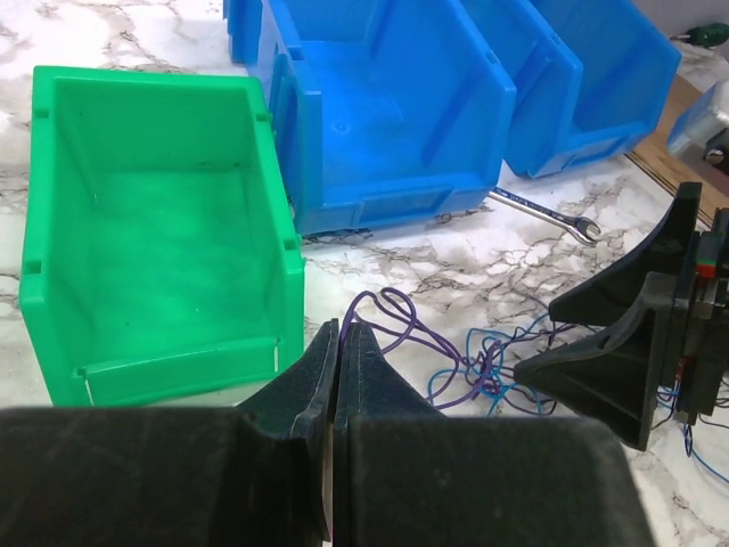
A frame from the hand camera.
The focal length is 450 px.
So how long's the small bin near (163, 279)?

It's 182 millimeters long.

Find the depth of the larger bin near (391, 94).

Close to 420 millimeters.

